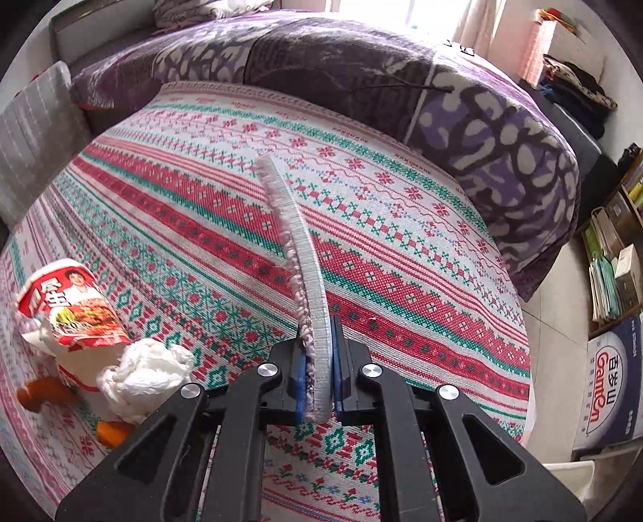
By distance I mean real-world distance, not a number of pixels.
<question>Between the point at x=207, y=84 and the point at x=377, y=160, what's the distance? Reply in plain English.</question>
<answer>Between the point at x=207, y=84 and the point at x=377, y=160, the distance is 30.5 centimeters.</answer>
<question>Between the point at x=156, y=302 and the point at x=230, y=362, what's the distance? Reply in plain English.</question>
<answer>Between the point at x=156, y=302 and the point at x=230, y=362, the distance is 6.3 centimeters.</answer>
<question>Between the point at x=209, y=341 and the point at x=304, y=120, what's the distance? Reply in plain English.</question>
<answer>Between the point at x=209, y=341 and the point at x=304, y=120, the distance is 23.5 centimeters.</answer>
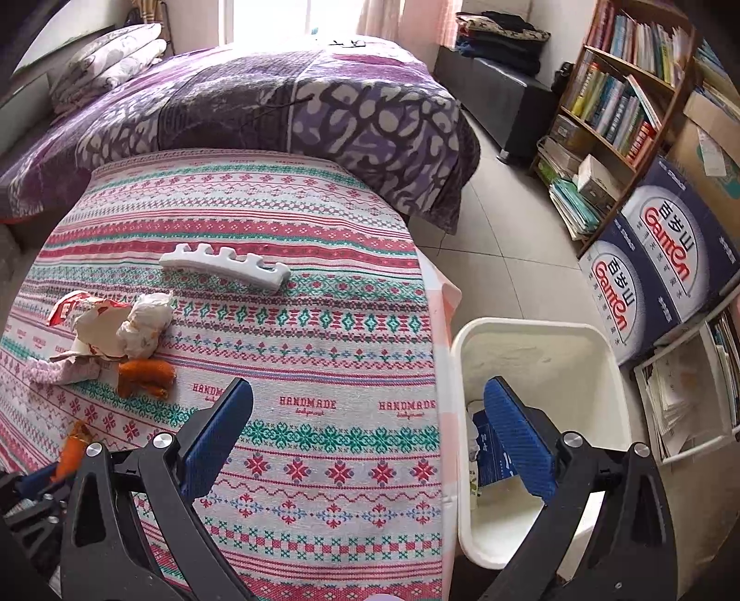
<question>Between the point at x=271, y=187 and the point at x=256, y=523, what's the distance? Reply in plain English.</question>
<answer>Between the point at x=271, y=187 and the point at x=256, y=523, the distance is 33.7 centimeters.</answer>
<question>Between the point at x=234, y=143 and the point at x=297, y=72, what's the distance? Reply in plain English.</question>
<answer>Between the point at x=234, y=143 and the point at x=297, y=72, the distance is 18.5 centimeters.</answer>
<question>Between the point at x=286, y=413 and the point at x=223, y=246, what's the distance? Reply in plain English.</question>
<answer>Between the point at x=286, y=413 and the point at x=223, y=246, the distance is 17.3 centimeters.</answer>
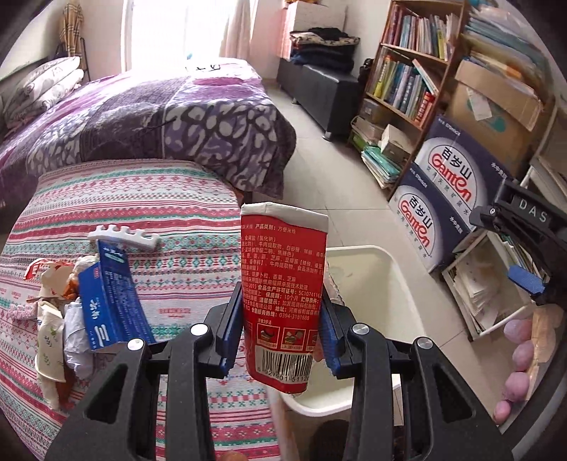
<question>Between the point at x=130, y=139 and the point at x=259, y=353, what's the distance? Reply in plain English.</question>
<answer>Between the point at x=130, y=139 and the point at x=259, y=353, the distance is 54.6 centimeters.</answer>
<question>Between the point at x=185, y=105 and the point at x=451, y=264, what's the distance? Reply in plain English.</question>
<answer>Between the point at x=185, y=105 and the point at x=451, y=264, the distance is 95.4 centimeters.</answer>
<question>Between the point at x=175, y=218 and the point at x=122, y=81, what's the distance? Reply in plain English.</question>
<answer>Between the point at x=175, y=218 and the point at x=122, y=81, the distance is 119.0 centimeters.</answer>
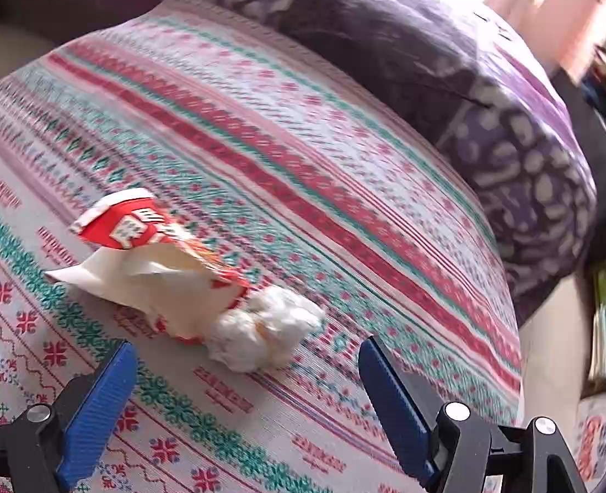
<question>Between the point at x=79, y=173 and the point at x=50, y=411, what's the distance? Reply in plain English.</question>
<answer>Between the point at x=79, y=173 and the point at x=50, y=411, the distance is 20.4 centimeters.</answer>
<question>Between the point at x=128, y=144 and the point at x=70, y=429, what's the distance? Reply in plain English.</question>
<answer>Between the point at x=128, y=144 and the point at x=70, y=429, the distance is 22.8 centimeters.</answer>
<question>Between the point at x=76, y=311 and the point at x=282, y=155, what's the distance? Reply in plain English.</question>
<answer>Between the point at x=76, y=311 and the point at x=282, y=155, the distance is 18.9 centimeters.</answer>
